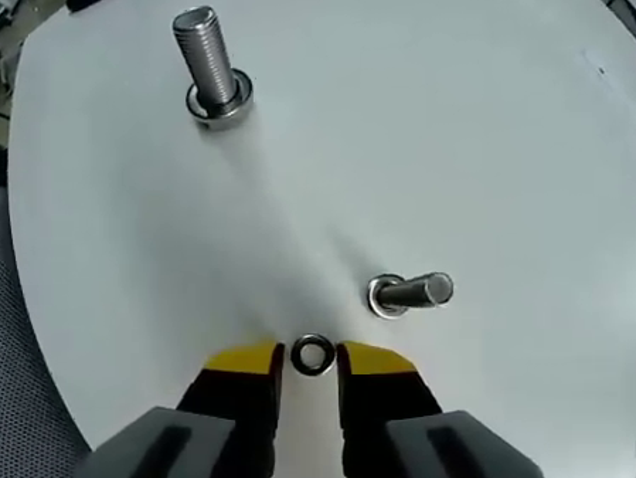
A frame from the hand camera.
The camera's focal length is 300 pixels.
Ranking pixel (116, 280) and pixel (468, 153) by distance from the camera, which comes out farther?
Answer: pixel (468, 153)
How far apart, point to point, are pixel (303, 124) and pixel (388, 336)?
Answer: 11.5 centimeters
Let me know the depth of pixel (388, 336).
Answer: 13.0 centimeters
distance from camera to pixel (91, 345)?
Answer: 11.9 centimeters
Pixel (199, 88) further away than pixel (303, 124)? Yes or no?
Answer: no
